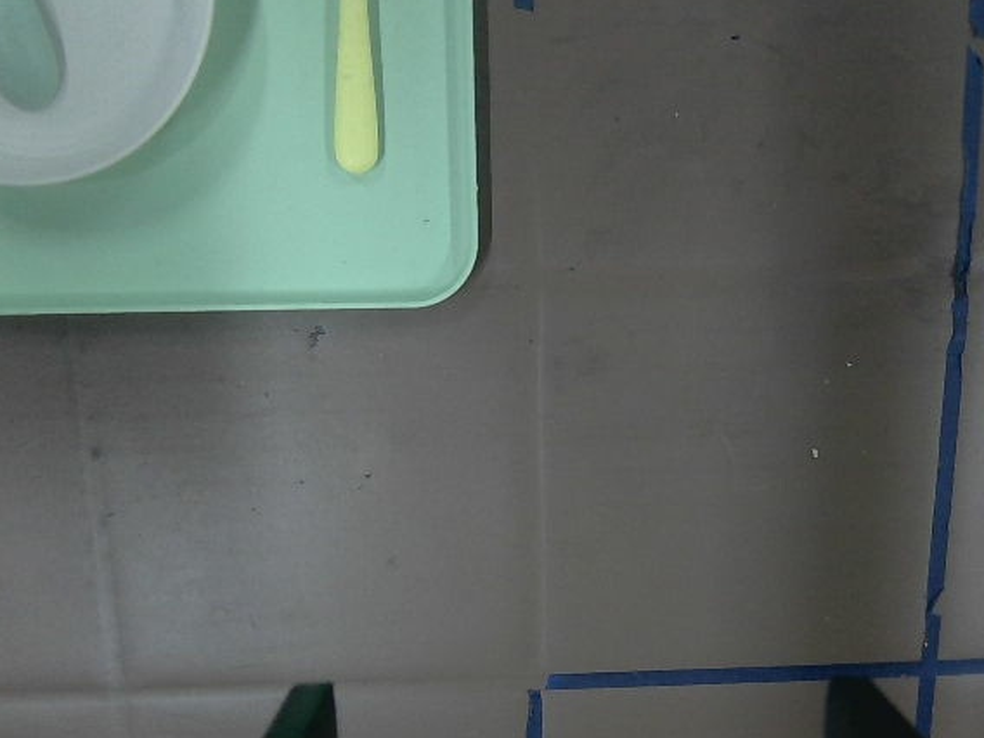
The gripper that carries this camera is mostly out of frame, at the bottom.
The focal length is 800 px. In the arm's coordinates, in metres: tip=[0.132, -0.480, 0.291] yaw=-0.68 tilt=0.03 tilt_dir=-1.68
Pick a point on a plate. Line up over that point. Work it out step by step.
Plate: at (134, 49)
Spot straight below the gripper: (529, 448)
Offset right in the image ≈ -0.198 m
Offset up in the image ≈ 0.213 m
Image right, in the arm's axes = (cos(yaw), sin(yaw)) = (cos(-0.68), sin(-0.68)) = (0.778, -0.629)
Image up, in the arm's axes = (-sin(yaw), cos(yaw)) = (0.629, 0.778)
Move = offset right · image right + offset up · image up = -0.198 · (0.778, -0.629) + 0.213 · (0.629, 0.778) = (-0.020, 0.290) m
New position = tip + move = (0.132, -0.480) + (-0.020, 0.290) = (0.112, -0.190) m
Length of the move = √((-0.020)² + 0.290²) = 0.291 m
Lined up to begin with (within 0.02 m)? 0.291 ≥ 0.02, so no
